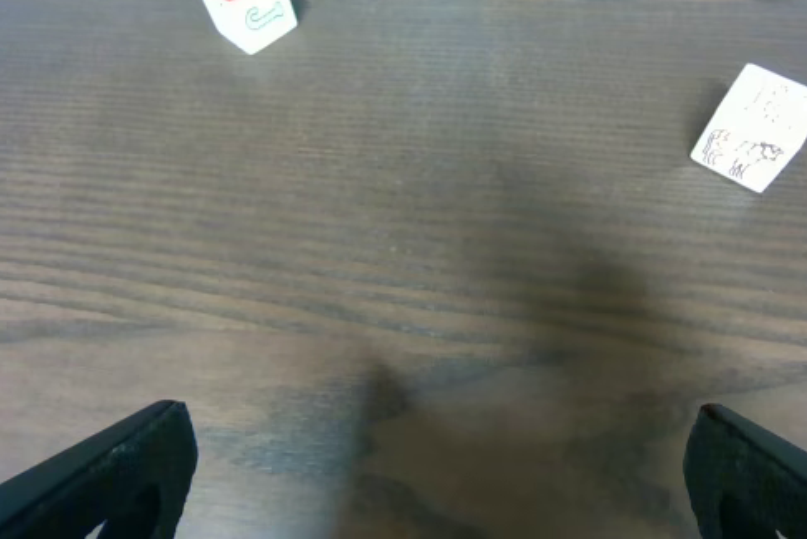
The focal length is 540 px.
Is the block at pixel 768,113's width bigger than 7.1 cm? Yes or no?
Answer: No.
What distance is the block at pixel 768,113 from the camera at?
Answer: 19.2 cm.
